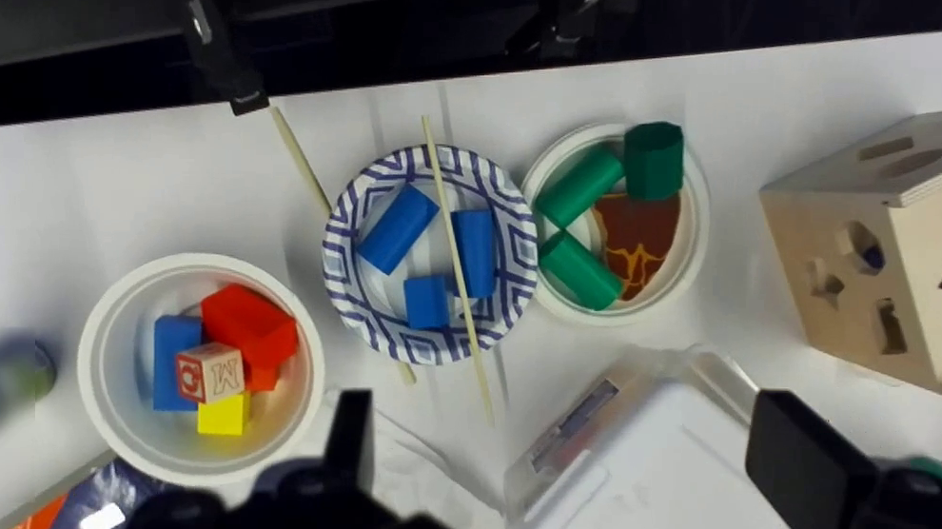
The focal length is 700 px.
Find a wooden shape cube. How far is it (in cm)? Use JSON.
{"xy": [852, 267], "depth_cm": 48.5}
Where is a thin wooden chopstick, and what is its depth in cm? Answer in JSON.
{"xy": [443, 204], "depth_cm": 47.8}
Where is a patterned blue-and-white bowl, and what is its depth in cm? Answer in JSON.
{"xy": [336, 248], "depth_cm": 47.0}
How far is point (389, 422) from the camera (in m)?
0.532
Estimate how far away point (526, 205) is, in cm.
48.3
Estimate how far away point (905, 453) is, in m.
0.615
